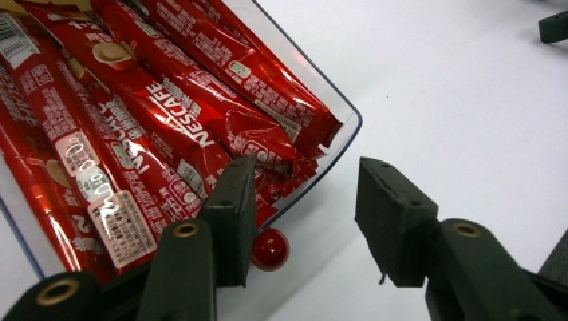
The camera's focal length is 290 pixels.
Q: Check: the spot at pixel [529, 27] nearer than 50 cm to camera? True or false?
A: true
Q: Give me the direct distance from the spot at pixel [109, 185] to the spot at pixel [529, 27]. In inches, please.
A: roughly 14.7 in
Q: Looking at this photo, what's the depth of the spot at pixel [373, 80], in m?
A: roughly 0.223 m
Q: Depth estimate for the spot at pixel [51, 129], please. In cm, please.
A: roughly 10.7 cm
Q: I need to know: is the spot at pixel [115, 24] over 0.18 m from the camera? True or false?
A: false
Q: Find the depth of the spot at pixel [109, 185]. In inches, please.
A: roughly 4.0 in
